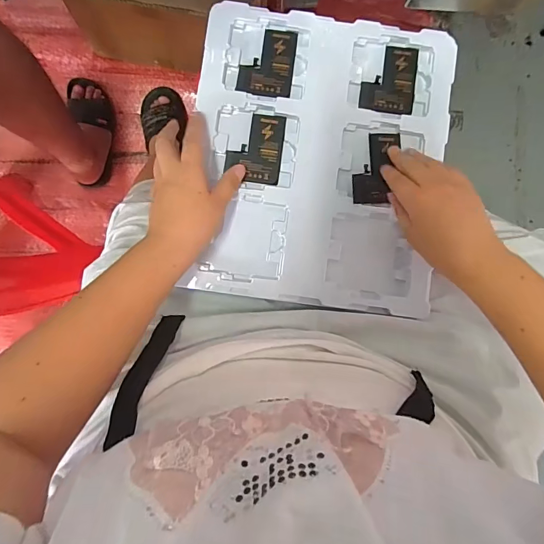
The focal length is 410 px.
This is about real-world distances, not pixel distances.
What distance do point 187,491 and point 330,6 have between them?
987 mm

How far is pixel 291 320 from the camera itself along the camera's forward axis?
452 mm

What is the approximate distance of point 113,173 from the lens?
93.9 centimetres

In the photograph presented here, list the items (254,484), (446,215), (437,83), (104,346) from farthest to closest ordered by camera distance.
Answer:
(437,83), (446,215), (104,346), (254,484)

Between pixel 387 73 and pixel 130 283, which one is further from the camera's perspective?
pixel 387 73

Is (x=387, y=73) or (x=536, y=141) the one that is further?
(x=536, y=141)

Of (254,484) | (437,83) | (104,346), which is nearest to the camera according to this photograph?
(254,484)

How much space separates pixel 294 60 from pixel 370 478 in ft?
1.29

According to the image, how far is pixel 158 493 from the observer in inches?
7.40

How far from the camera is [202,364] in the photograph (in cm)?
34.9

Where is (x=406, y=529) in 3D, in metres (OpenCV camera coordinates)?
(0.057, 0.107, 0.193)

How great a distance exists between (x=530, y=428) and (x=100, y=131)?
0.88 m

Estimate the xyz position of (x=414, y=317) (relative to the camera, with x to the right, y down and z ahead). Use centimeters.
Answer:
(15.2, 4.4, 44.6)

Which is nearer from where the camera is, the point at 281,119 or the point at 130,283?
the point at 130,283

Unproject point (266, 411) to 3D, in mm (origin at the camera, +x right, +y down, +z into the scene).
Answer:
(-3, 77, 247)

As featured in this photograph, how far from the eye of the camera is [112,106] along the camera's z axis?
36.05 inches

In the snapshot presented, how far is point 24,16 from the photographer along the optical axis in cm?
84.4

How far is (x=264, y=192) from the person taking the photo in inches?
17.18

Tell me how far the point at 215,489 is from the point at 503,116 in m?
1.13

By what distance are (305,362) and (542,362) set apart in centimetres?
17.9

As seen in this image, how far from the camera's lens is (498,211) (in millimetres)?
1041

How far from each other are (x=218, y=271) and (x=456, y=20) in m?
0.96

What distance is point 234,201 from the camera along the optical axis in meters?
0.44
